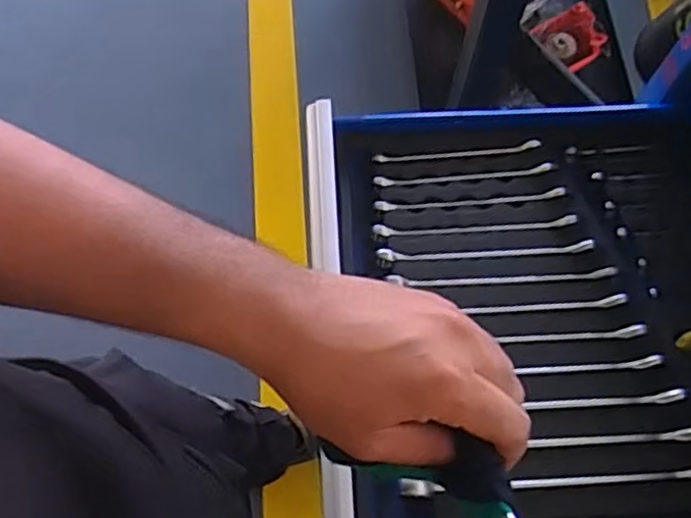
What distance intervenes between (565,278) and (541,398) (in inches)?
4.04

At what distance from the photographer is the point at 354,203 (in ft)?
2.033

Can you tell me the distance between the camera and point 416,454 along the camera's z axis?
0.329 metres

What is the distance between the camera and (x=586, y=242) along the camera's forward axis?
1.969ft

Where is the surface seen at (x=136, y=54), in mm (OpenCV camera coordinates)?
(-476, -464, 1617)

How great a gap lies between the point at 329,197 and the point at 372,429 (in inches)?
13.02

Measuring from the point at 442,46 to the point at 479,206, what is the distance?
1001 millimetres

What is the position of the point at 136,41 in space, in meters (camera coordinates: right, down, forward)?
(-0.478, -0.497, 1.625)

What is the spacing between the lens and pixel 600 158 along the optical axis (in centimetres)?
64.3

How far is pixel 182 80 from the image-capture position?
1612mm

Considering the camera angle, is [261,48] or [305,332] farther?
[261,48]

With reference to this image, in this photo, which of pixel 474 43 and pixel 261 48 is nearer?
pixel 474 43

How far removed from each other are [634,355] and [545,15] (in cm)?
126.2

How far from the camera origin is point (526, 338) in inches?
22.76

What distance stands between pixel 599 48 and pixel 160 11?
99.0cm

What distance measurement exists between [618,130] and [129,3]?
1.350 meters

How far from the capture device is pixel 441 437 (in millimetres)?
329

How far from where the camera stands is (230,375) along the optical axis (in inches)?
45.47

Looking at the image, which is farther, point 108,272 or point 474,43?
point 474,43

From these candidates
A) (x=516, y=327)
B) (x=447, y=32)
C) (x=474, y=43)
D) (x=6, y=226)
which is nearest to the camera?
(x=6, y=226)

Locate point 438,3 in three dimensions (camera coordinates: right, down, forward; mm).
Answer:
(208, -568, 1584)

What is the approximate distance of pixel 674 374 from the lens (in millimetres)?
556

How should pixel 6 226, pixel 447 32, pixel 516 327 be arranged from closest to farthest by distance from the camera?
pixel 6 226
pixel 516 327
pixel 447 32
